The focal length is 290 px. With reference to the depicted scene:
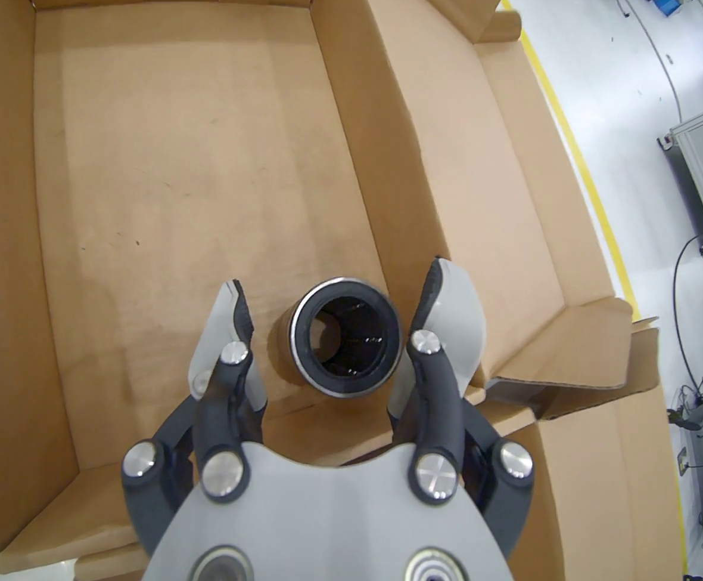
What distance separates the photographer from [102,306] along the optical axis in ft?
0.495

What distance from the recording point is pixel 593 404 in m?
0.143

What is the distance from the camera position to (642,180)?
151.8cm

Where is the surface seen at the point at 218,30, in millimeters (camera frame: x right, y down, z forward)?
(-99, -193, 190)

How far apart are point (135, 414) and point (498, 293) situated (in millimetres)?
217

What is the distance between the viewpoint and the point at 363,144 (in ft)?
0.635

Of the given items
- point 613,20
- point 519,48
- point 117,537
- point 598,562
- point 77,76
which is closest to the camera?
point 117,537

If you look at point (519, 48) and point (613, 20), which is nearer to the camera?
point (519, 48)

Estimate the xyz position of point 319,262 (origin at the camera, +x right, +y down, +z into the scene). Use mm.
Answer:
(-24, -19, 193)

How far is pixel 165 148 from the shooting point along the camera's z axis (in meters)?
0.171

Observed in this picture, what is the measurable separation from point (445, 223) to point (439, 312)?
0.072 meters

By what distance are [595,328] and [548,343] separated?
2.18 inches

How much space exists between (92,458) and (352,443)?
141 millimetres

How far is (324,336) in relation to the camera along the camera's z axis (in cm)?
18.8

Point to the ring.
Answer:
[346, 386]

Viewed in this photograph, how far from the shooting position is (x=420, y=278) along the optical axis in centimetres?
17.3

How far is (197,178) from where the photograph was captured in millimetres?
175

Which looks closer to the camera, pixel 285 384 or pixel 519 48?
pixel 285 384
